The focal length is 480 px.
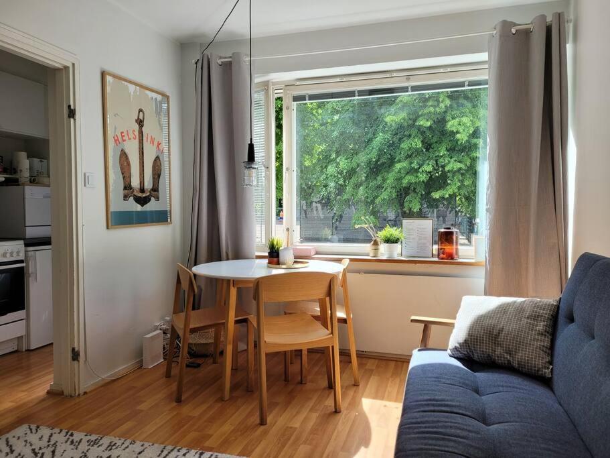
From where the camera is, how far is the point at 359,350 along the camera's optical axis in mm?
3645

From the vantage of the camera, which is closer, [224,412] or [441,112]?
[224,412]

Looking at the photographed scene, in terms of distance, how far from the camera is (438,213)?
365cm

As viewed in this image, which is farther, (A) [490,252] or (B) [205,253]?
(B) [205,253]

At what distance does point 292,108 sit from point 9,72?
8.00ft

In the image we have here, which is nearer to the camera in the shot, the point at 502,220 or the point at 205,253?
the point at 502,220

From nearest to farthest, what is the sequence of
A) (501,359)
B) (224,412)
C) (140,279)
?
(501,359) < (224,412) < (140,279)

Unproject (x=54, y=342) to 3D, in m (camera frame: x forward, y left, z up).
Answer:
(2.95, 1.54, -0.70)

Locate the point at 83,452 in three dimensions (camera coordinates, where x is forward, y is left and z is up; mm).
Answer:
(2184, 1012, -1022)

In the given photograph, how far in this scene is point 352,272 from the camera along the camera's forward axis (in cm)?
365

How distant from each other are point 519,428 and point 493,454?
176 millimetres

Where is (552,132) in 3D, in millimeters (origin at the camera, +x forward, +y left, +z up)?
(2994, -1547, 604)

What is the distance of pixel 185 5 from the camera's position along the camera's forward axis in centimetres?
318

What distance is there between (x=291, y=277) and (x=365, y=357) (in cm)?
141

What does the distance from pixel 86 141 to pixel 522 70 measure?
9.01ft

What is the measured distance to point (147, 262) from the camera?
11.5 ft

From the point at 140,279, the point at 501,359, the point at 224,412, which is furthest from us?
the point at 140,279

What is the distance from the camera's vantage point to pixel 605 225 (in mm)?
2164

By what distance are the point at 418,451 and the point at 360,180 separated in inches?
105

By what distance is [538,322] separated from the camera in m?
2.05

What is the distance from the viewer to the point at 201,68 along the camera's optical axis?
146 inches

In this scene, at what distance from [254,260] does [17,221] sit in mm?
2179

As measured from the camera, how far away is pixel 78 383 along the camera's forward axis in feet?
9.50
